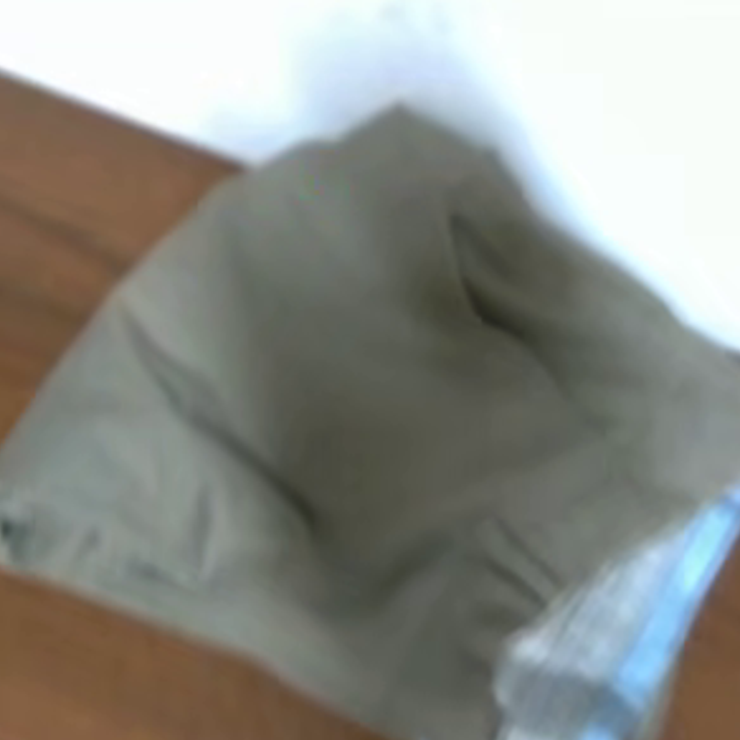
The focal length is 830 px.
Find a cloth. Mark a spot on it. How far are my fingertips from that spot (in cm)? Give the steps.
Where the fingertips would meet: pixel (357, 659), depth ≈ 9.5 cm
Cloth: pixel (378, 421), depth ≈ 34.8 cm
Ahead = object depth − fingertip depth = 34.8 − 9.5 = 25.3 cm
Right of the fingertips ≈ 0.7 cm
Down from the fingertips ≈ -1.1 cm
Straight-line distance = √(ahead² + right² + down²) = √(25.3² + 0.7² + (-1.1)²) = 25.3 cm
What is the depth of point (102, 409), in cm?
31.3
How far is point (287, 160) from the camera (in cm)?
37.1
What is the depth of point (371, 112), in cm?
37.9
